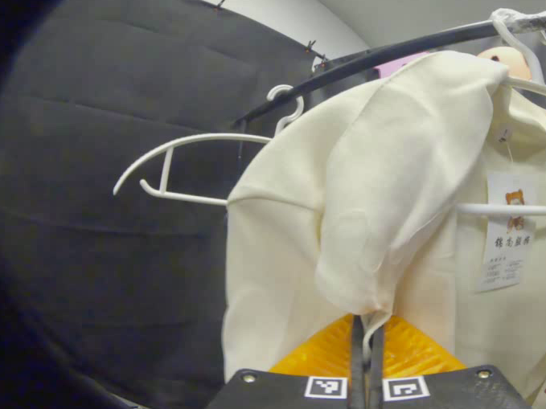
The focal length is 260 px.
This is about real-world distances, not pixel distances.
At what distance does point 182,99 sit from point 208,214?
0.462 metres

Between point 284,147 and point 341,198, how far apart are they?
53 mm

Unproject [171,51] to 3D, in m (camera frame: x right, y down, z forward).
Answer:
(-0.461, -0.625, 0.777)

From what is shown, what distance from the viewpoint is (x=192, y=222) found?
828 mm

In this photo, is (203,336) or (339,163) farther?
(203,336)

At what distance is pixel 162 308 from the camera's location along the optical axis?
73.4 cm

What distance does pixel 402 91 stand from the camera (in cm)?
11.0

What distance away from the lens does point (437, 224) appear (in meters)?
0.107

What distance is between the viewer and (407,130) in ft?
0.340

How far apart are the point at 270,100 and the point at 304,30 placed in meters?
1.759

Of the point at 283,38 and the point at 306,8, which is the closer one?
the point at 283,38

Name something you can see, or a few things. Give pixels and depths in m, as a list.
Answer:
- shirt (413,229): 0.100 m

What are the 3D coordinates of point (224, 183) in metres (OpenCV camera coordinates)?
(-0.173, -0.079, 0.897)

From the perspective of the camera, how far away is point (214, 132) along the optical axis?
889 mm

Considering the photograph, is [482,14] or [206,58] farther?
[482,14]

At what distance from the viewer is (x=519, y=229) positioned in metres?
0.115

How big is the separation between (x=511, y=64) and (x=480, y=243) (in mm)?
994

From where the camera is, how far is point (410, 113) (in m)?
0.105
